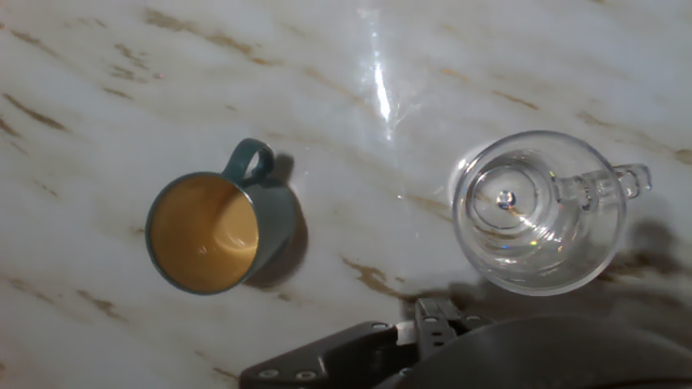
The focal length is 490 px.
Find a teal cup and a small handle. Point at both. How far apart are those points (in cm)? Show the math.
Teal cup: at (222, 215), depth ≈ 43.2 cm
Small handle: at (633, 174), depth ≈ 38.1 cm
Difference in the image plane ≈ 33.5 cm
Depth difference = 43.2 - 38.1 = 5.1 cm
Total distance = sqrt(difference in the image plane^2 + depth difference^2) = sqrt(33.5^2 + 5.1^2) = 33.9 cm
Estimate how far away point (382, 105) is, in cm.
40.9
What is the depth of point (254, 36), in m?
0.42
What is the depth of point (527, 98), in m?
0.39
